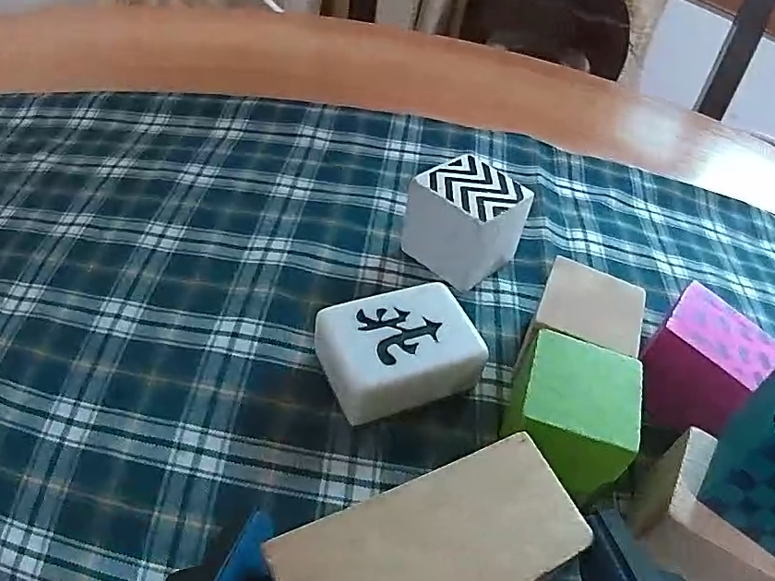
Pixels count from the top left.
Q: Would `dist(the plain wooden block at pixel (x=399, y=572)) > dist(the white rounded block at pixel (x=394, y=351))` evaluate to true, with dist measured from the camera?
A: no
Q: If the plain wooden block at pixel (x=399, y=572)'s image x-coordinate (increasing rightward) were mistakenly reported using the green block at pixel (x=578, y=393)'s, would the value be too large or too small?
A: too large
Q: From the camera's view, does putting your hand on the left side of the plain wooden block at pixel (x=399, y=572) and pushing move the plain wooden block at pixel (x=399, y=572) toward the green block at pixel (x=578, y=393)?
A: yes
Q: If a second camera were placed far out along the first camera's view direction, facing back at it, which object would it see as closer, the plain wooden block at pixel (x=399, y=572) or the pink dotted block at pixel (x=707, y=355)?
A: the pink dotted block
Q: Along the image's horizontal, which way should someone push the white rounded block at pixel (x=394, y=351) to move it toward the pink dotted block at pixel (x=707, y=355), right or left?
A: right
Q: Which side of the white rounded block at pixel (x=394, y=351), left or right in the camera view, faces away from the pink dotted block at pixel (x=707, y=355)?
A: left
